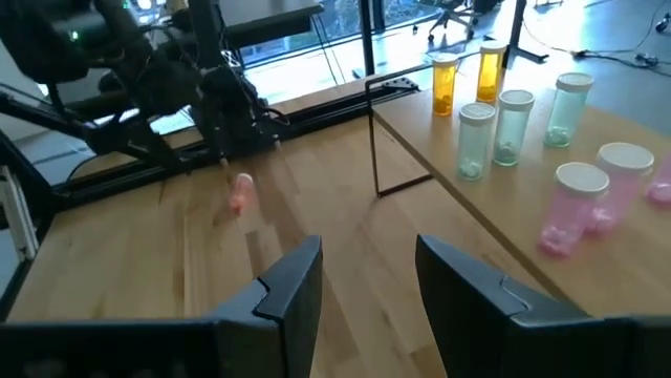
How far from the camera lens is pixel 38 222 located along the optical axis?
57.0 centimetres

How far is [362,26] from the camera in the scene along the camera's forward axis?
2451mm

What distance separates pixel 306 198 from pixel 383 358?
0.268 meters

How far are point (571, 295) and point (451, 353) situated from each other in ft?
0.551

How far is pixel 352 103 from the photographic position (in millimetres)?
734

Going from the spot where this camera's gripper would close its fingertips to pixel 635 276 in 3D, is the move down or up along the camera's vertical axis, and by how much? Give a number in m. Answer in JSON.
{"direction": "down", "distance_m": 0.035}

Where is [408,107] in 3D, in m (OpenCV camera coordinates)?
(0.078, -0.098, 0.405)

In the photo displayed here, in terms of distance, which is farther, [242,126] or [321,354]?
[242,126]

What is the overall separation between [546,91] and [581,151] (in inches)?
4.66

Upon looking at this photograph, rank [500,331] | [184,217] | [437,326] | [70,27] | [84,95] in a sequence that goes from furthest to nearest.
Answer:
[84,95], [184,217], [70,27], [437,326], [500,331]

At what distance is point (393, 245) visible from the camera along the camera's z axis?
1.444ft

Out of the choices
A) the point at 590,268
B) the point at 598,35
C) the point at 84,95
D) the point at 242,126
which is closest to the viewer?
the point at 590,268

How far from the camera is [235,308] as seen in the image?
6.1 cm

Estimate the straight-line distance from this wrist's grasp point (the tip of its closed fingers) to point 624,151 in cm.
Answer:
18.7

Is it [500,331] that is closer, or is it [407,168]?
[500,331]

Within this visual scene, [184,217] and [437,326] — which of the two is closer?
[437,326]

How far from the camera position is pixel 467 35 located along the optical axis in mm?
3184

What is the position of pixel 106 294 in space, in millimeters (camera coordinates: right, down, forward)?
(-308, 137, 439)

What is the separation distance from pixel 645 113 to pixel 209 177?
2.367 meters

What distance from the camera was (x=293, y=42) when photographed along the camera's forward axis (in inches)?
137.43

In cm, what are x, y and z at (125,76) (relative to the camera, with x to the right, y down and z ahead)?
(-23.6, -12.3, 36.5)

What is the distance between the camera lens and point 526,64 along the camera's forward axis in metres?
2.566

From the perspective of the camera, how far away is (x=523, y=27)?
307.7 centimetres

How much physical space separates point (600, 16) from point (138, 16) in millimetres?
3951

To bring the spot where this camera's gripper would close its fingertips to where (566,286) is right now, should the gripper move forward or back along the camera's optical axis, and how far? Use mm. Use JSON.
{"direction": "forward", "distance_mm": 99}

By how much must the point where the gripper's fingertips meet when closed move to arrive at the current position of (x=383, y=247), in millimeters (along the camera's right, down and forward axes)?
(42, 56, 330)

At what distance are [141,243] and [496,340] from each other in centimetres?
55.6
